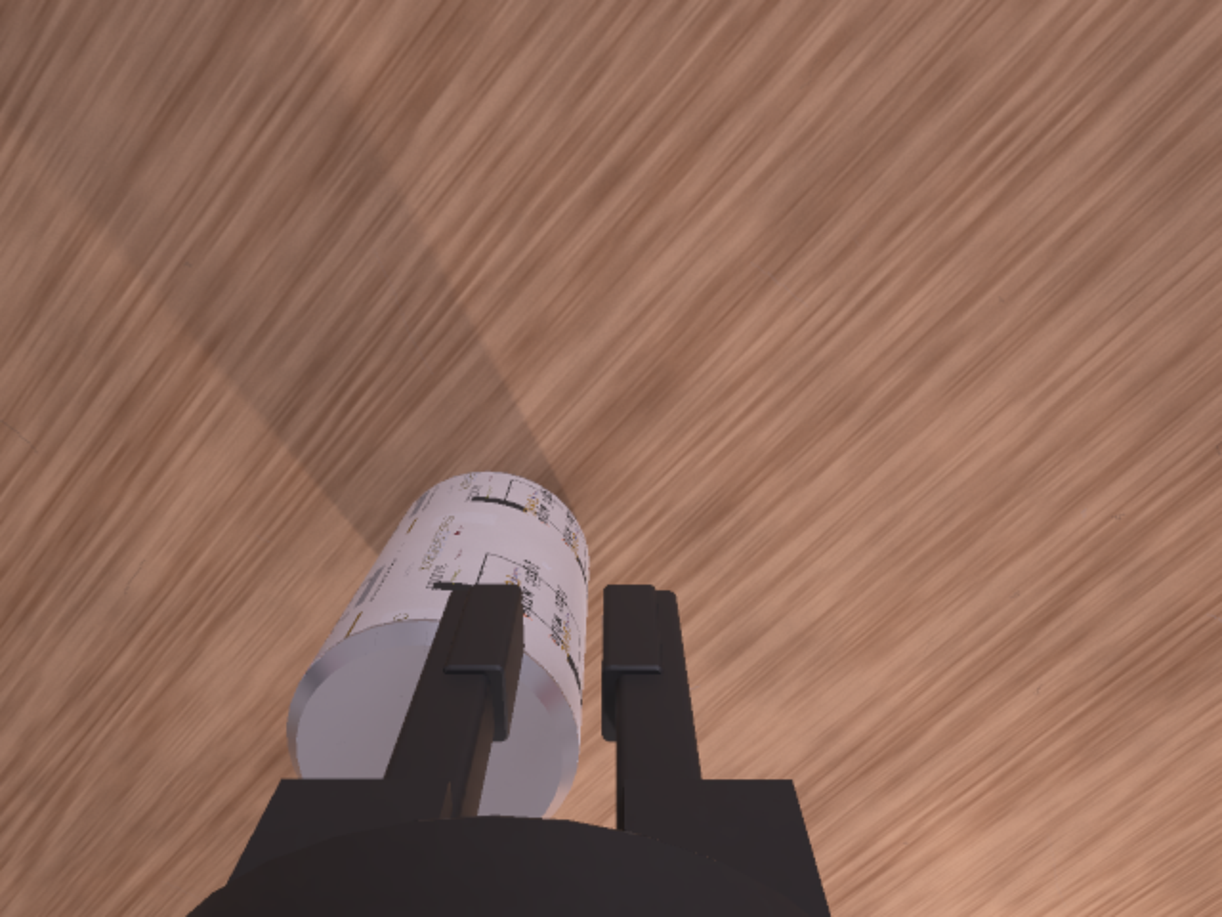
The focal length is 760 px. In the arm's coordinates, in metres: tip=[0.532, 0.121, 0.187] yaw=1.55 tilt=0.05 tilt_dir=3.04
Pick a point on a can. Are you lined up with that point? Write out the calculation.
Can: pixel (403, 619)
Where the gripper would land: (583, 433)
Offset right in the image ≈ -0.040 m
Offset up in the image ≈ -0.014 m
Image right, in the arm's axes = (cos(yaw), sin(yaw)) = (cos(1.55), sin(1.55)) = (0.021, 1.000)
Image up, in the arm's axes = (-sin(yaw), cos(yaw)) = (-1.000, 0.021)
Move = offset right · image right + offset up · image up = -0.040 · (0.021, 1.000) + (-0.014) · (-1.000, 0.021) = (0.013, -0.040) m
Target = tip + move = (0.532, 0.121) + (0.013, -0.040) = (0.545, 0.081) m
Distance to move = √(0.013² + (-0.040)²) = 0.042 m
Lined up (within 0.02 m)? 0.042 ≥ 0.02, so no
